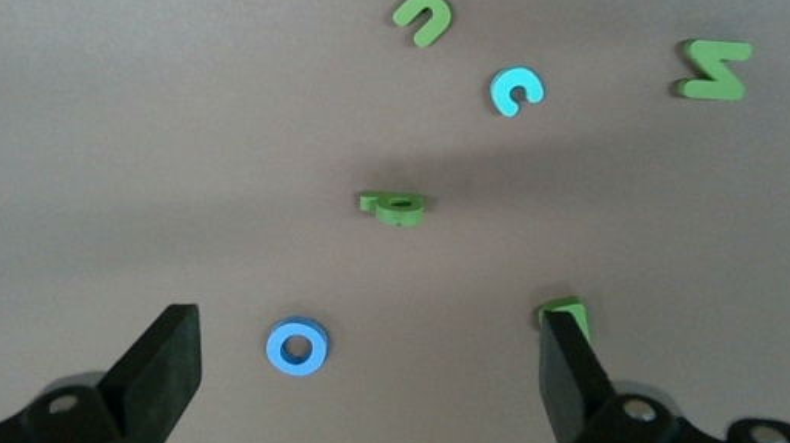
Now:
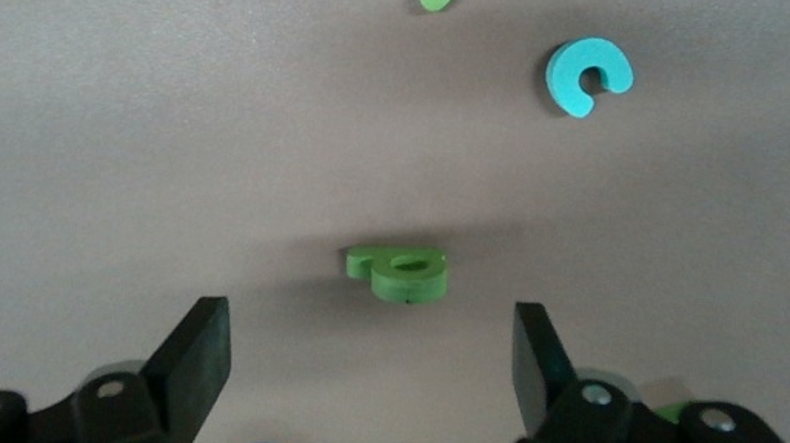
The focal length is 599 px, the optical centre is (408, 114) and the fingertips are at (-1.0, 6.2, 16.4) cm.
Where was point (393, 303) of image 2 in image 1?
[389, 225]
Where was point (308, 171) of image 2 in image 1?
[337, 142]
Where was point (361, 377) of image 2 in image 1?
[365, 273]
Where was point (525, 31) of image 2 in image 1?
[479, 61]
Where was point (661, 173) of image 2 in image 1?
[559, 152]
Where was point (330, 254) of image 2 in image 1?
[348, 194]
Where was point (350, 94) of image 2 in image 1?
[365, 95]
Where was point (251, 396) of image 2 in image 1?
[292, 284]
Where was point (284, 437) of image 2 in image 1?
[312, 312]
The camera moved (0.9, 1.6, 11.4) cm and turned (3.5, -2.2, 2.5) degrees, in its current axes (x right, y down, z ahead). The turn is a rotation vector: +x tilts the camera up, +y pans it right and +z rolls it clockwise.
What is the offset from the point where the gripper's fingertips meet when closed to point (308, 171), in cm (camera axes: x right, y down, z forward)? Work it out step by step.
In image 1: (337, 142)
Lens distortion: small
Corrected for the turn = (337, 142) rotated by (-3.5, 2.2, -2.5) degrees = (362, 181)
Parallax in x = 362 - 308 = 54 px
Pixels from centre = 362 - 408 = -46 px
Depth = (focal length * move right - pixels from centre * move ahead) / parallax = (599 * 0.9 - (-46) * 11.4) / 54 = (539.1 - (-524.4)) / 54 = 1063.5 / 54 = 19.7 cm
Right of the camera = (x - centre x) * depth / focal length = (308 - 408) * 19.7 / 599 = -3.3 cm
Down from the camera = (y - centre y) * depth / focal length = (171 - 114) * 19.7 / 599 = 1.9 cm
From the fingertips = (right, down, depth) - fingertips = (-3.3, 1.9, 19.7) - (-1.0, 6.2, 16.4) = (-2.3, -4.3, 3.3) cm
If I closed now, would that point be between the fingertips? no
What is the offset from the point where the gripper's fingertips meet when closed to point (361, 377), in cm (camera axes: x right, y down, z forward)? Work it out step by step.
In image 1: (365, 273)
Lens distortion: small
Corrected for the turn = (365, 273) rotated by (-3.5, 2.2, -2.5) degrees = (395, 314)
Parallax in y = 314 - 377 = -63 px
Pixels from centre = 314 - 114 = 200 px
Depth = (focal length * move down - pixels from centre * move ahead) / parallax = (599 * 1.6 - 200 * 11.4) / (-63) = (958.4 - 2280) / (-63) = -1321.6 / (-63) = 21.0 cm
Right of the camera = (x - centre x) * depth / focal length = (361 - 408) * 21.0 / 599 = -1.6 cm
Down from the camera = (y - centre y) * depth / focal length = (377 - 114) * 21.0 / 599 = 9.2 cm
From the fingertips = (right, down, depth) - fingertips = (-1.6, 9.2, 21.0) - (-1.0, 6.2, 16.4) = (-0.6, 3.0, 4.6) cm
If I closed now, would that point be between the fingertips? no
